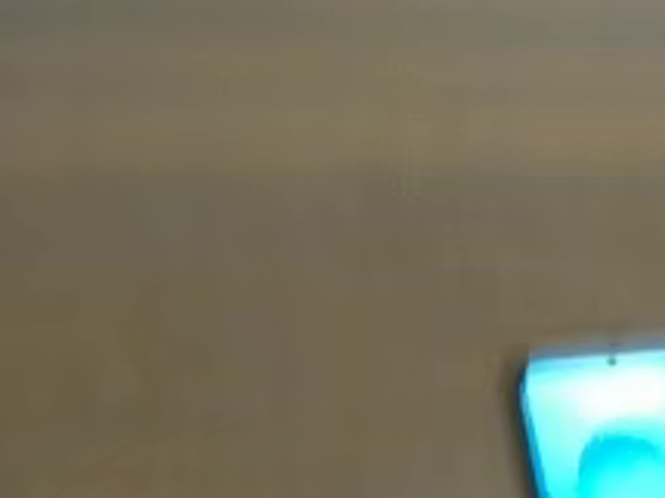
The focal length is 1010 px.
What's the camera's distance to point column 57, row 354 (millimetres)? 394 mm
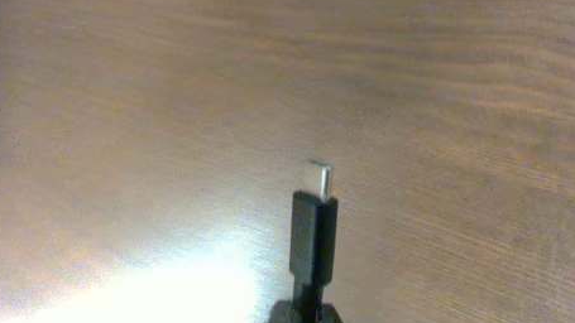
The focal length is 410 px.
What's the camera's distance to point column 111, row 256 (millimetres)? 340 mm
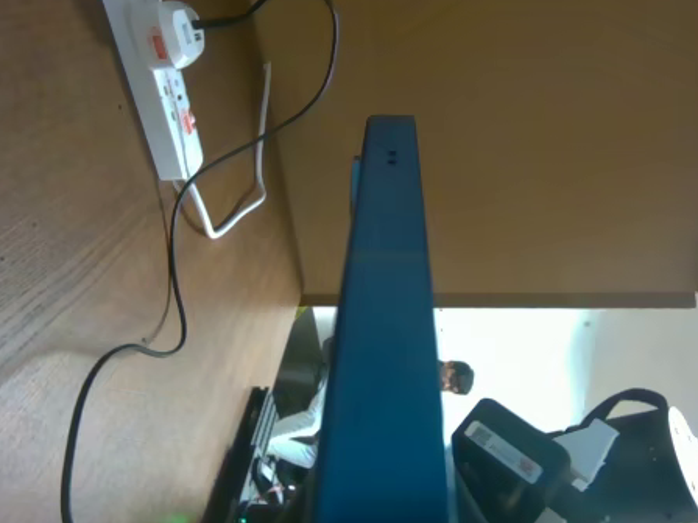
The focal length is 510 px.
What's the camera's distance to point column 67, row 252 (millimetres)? 370 mm
